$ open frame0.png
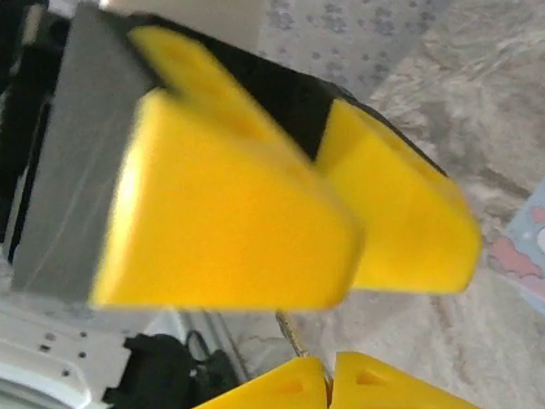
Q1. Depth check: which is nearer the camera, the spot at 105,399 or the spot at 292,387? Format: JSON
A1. {"estimate": "spot at 292,387"}

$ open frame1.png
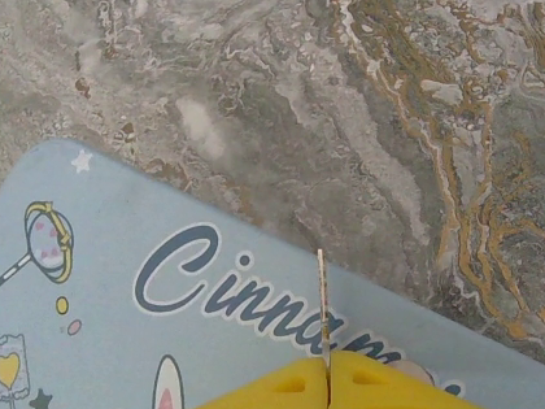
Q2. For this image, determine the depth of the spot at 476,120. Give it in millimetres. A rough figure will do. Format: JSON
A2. {"estimate_mm": 177}

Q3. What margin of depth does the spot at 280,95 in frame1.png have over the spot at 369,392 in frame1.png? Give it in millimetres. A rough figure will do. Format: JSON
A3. {"estimate_mm": 128}

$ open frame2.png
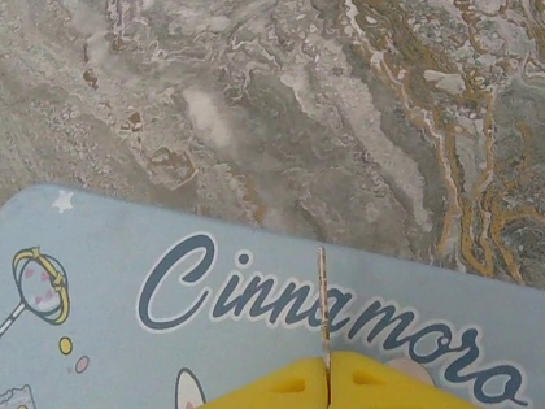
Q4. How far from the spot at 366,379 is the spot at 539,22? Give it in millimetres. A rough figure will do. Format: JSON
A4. {"estimate_mm": 162}

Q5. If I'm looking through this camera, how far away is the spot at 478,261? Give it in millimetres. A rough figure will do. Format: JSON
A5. {"estimate_mm": 168}

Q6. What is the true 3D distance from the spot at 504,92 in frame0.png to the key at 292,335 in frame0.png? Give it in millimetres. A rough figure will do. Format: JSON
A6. {"estimate_mm": 355}

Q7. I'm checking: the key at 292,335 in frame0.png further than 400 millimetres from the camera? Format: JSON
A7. {"estimate": true}

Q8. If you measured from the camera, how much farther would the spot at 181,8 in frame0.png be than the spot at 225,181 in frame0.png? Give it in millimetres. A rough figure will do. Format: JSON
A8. {"estimate_mm": 46}

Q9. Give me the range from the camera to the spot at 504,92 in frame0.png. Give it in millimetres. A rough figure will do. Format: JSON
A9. {"estimate_mm": 534}

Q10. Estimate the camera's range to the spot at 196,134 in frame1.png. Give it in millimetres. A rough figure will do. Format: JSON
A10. {"estimate_mm": 211}

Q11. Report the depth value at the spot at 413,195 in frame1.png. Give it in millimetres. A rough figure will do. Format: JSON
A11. {"estimate_mm": 179}

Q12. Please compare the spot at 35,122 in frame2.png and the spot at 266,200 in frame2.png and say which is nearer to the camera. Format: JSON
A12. {"estimate": "spot at 266,200 in frame2.png"}

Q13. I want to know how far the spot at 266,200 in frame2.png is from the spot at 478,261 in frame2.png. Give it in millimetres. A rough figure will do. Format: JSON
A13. {"estimate_mm": 81}

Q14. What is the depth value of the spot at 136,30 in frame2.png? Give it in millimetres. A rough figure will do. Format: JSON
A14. {"estimate_mm": 237}

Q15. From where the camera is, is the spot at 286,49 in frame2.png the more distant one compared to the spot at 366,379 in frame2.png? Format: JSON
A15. {"estimate": true}

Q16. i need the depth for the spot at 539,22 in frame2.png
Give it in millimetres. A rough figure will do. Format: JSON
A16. {"estimate_mm": 180}

